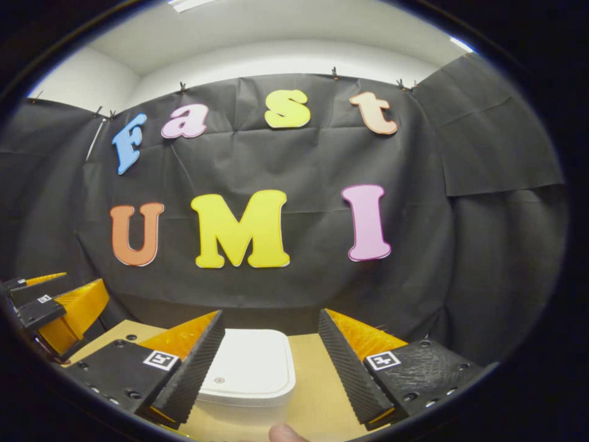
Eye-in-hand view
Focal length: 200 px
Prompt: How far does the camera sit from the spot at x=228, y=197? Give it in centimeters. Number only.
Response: 67.2

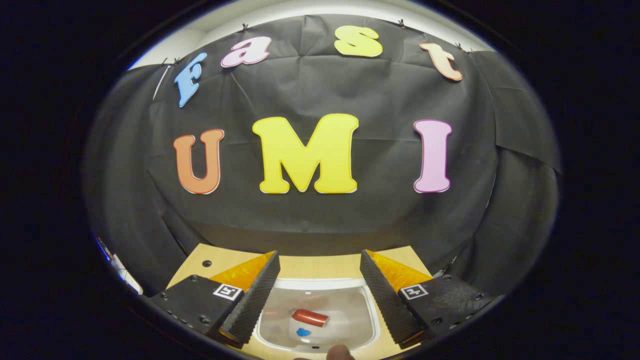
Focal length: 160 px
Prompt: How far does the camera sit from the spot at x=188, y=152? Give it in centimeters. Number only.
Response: 49.4

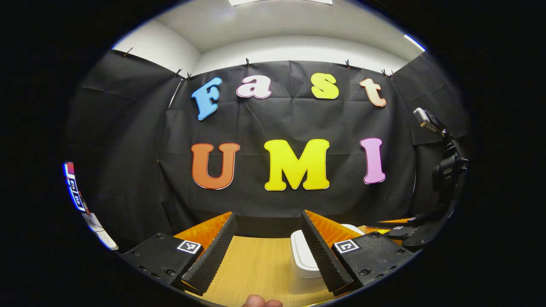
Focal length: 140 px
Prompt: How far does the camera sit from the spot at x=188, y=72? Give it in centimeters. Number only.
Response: 85.6

